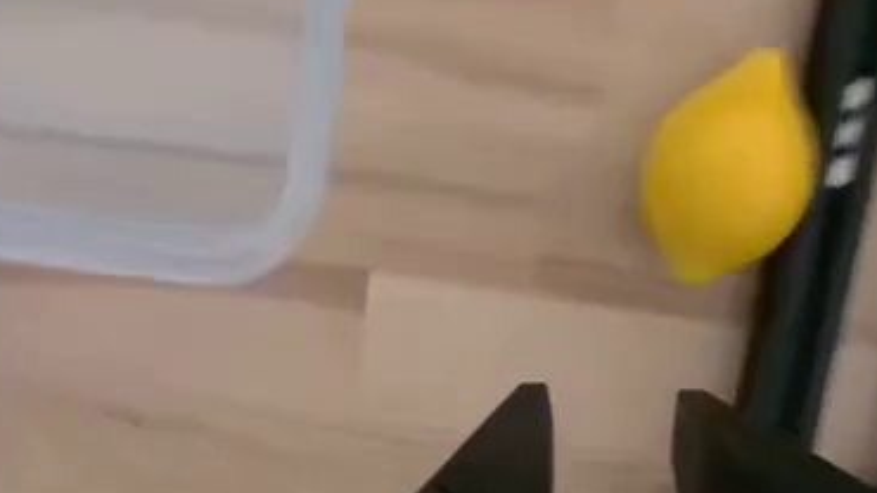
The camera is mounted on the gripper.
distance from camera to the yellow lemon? 19.8 cm.
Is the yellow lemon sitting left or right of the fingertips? Right.
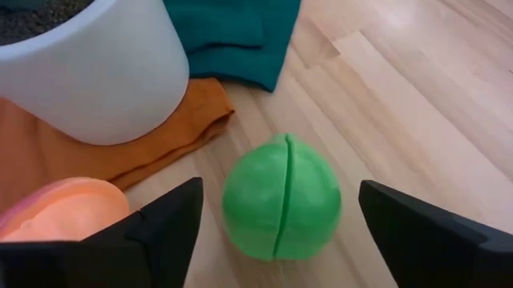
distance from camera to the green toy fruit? 8.9 cm.
